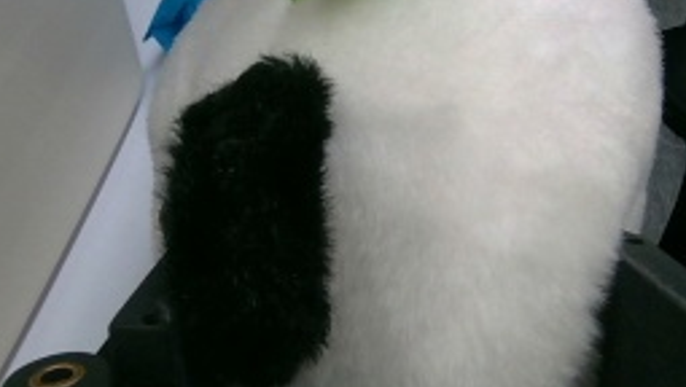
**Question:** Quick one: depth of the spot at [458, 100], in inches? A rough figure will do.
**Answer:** Roughly 3 in from the viewpoint.

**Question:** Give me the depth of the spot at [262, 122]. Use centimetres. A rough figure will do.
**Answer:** Around 8 cm.

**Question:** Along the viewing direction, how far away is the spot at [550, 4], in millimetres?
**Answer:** It's 81 mm away.

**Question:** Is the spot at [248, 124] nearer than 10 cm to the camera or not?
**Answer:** yes

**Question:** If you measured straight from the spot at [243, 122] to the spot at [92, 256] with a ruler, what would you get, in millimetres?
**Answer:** Just about 258 mm.

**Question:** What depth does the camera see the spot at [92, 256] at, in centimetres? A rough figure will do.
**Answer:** Maybe 30 cm.

